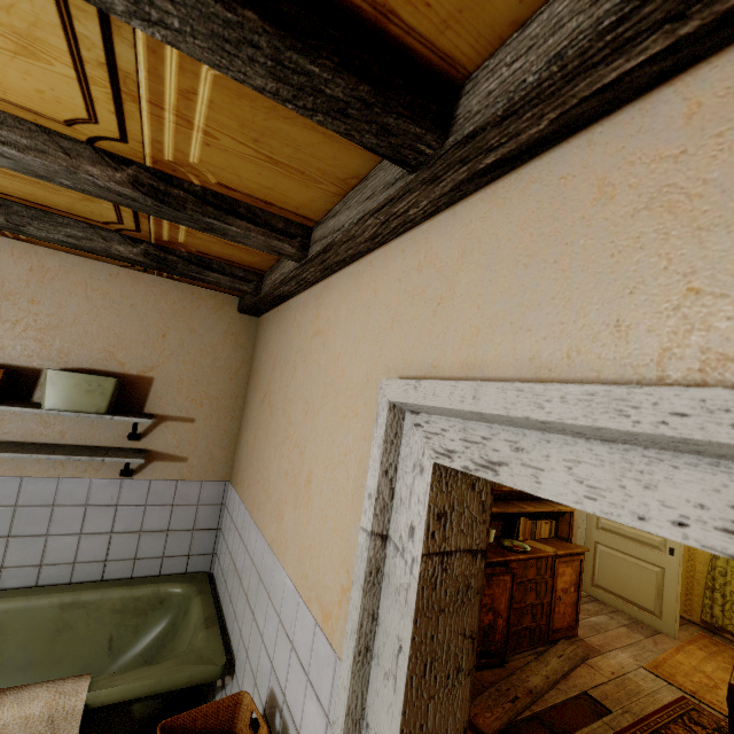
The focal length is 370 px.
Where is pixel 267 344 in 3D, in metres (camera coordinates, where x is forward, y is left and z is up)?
(2.59, 0.70, 0.16)

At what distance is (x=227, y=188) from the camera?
132 cm

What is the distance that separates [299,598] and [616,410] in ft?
4.51

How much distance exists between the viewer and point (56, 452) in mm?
2189

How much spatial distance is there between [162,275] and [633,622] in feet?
21.3

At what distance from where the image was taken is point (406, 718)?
843mm

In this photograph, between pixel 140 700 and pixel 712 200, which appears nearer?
pixel 712 200

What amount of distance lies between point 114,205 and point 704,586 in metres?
7.26

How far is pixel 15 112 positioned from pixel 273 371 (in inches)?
60.6

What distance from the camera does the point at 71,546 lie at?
2.42 meters

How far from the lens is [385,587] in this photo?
3.16 feet

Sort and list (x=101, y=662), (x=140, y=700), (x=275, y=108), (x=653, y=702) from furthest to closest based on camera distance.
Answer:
(x=653, y=702), (x=101, y=662), (x=140, y=700), (x=275, y=108)

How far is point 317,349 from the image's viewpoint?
1.72 metres

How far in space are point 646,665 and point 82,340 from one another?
586 centimetres

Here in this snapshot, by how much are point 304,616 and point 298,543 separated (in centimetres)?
26

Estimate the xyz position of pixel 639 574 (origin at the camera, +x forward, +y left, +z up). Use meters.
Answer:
(4.68, -3.47, -2.64)

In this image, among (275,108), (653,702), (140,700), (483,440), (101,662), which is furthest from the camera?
(653,702)

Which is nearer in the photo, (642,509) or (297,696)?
(642,509)

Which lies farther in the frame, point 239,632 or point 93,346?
point 93,346

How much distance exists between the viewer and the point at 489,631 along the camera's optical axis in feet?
11.1

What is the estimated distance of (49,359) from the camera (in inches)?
93.8

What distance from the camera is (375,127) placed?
776 millimetres

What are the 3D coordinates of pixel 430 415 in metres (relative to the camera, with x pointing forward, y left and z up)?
(0.93, -0.16, -0.12)
